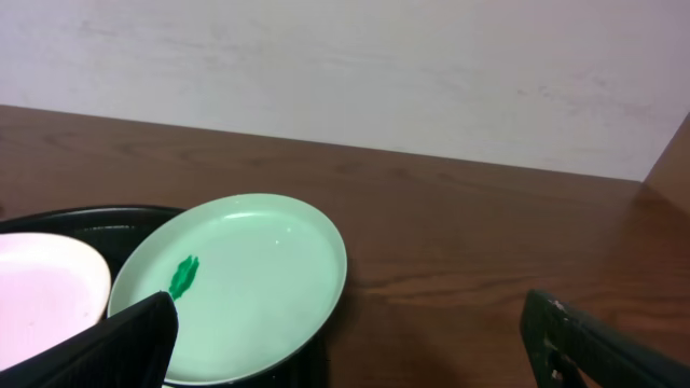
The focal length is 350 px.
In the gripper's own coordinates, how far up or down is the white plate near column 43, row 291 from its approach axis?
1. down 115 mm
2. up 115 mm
1
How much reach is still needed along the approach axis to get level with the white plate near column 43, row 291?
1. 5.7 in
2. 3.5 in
1
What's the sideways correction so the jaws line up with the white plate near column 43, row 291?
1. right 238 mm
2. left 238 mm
2
